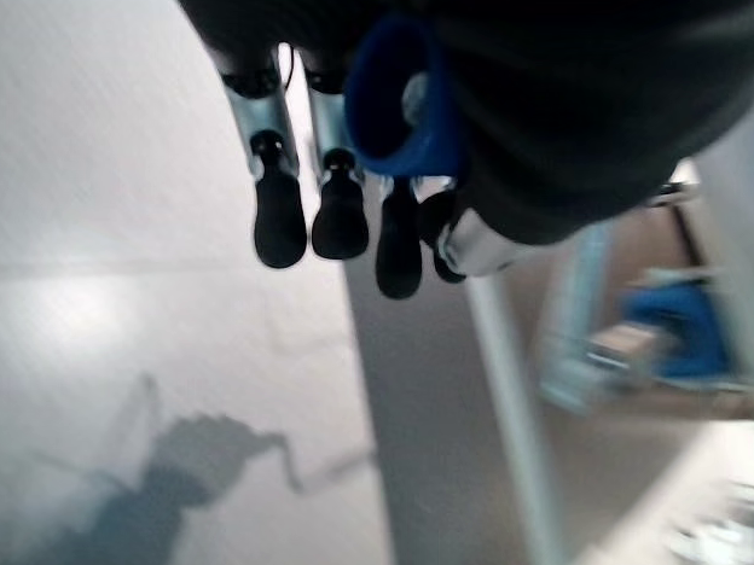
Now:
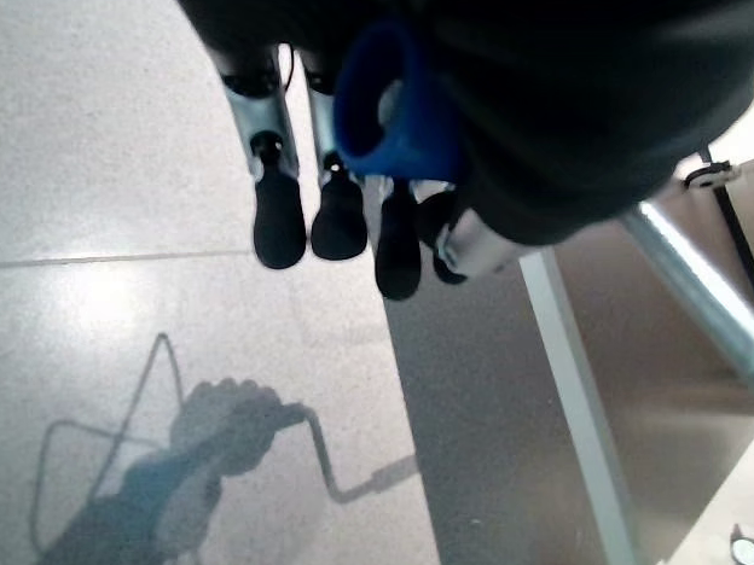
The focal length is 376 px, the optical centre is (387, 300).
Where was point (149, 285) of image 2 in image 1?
[131, 294]
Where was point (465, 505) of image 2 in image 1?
[420, 497]
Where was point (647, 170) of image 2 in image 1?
on the gripper
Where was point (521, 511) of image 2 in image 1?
[471, 503]
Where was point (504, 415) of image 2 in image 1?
[457, 416]
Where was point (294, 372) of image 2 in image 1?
[263, 374]
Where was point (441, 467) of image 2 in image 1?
[398, 463]
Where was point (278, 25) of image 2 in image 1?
on the gripper
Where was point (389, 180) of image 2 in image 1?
on the gripper
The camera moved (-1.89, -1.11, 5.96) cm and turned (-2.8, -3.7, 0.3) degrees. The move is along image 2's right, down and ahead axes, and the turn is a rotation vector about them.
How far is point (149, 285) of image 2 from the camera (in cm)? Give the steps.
Match in image 1: (131, 294)
Lens distortion: small
Corrected for the turn = (131, 294) rotated by (2.8, 3.7, -0.3) degrees = (165, 277)
Disparity in x = 165 - 149 = 16 px
Pixels from centre = 165 - 387 = -222 px
Depth = (focal length * move right - pixels from centre * move ahead) / disparity = (376 * (-1.89) - (-222) * 5.96) / 16 = (-710.64 - (-1323.12)) / 16 = 612.48 / 16 = 38.3 cm
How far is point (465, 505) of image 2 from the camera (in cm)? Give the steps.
Match in image 1: (420, 497)
Lens distortion: small
Corrected for the turn = (420, 497) rotated by (2.8, 3.7, -0.3) degrees = (445, 475)
Disparity in y = 475 - 505 = -30 px
Pixels from centre = 475 - 300 = 175 px
Depth = (focal length * move down - pixels from centre * move ahead) / disparity = (376 * (-1.11) - 175 * 5.96) / (-30) = (-417.36 - 1043) / (-30) = -1460.36 / (-30) = 48.7 cm
